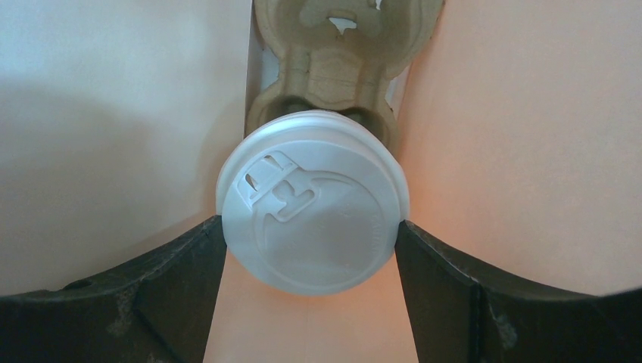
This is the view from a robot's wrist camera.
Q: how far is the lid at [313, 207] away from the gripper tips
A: 0.7 inches
